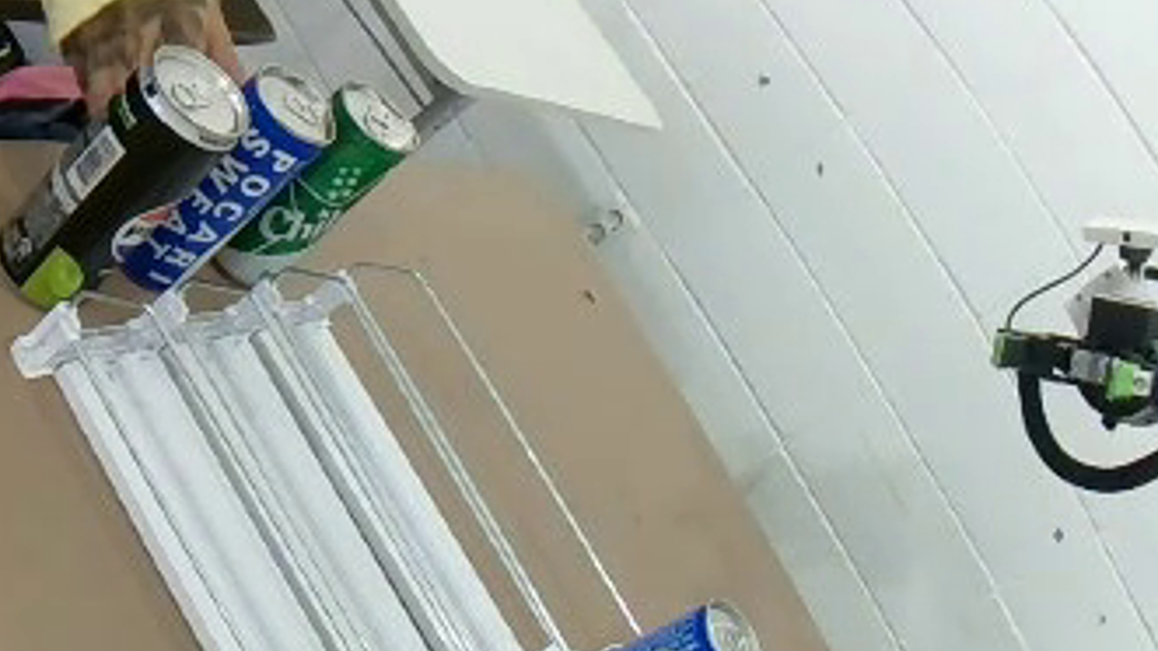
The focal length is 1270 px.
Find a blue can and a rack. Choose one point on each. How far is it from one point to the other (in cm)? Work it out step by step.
Blue can: at (162, 250), depth ≈ 60.7 cm
Rack: at (348, 617), depth ≈ 63.6 cm
Difference across the image ≈ 20.3 cm
Depth difference = 63.6 - 60.7 = 2.9 cm
Straight-line distance = √(difference across the image² + depth difference²) = √(20.3² + 2.9²) = 20.5 cm
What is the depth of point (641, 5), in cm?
199.5
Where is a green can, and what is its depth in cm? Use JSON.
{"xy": [379, 134], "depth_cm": 64.8}
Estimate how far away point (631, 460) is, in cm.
98.5
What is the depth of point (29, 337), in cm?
56.4
